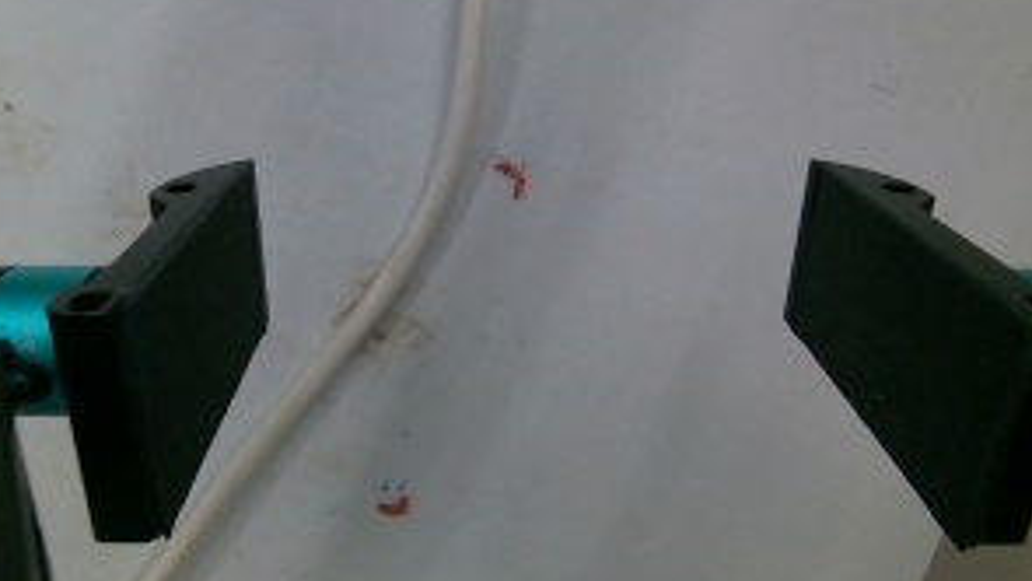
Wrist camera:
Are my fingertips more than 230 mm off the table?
no

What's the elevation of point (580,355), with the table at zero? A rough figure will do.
It's 0 mm up.

